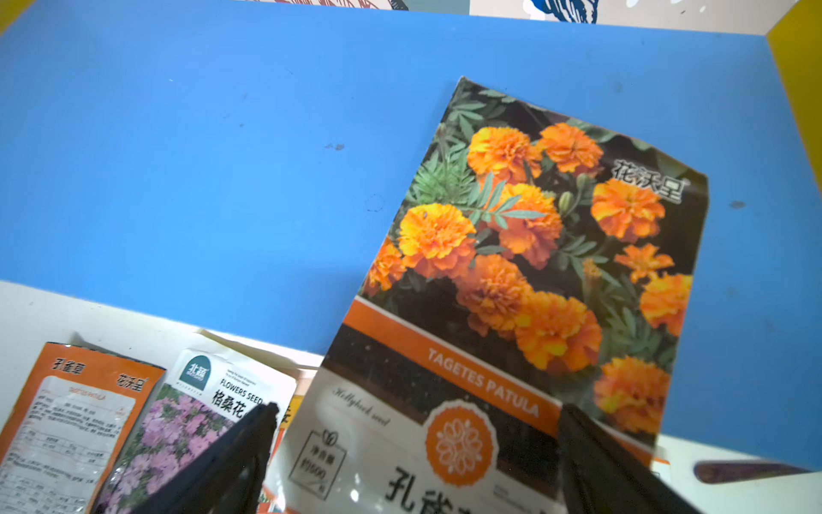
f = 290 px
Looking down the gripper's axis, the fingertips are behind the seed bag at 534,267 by 1.5 in.
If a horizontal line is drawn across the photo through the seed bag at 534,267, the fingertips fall below it.
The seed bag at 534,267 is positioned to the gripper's right.
